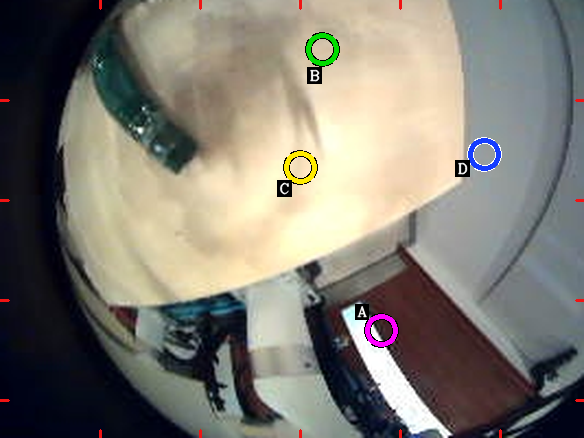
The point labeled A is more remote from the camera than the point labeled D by 751 millimeters.
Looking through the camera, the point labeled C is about 146 millimeters away.
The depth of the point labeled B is 85 millimeters.
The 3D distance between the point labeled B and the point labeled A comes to 1534 millimeters.
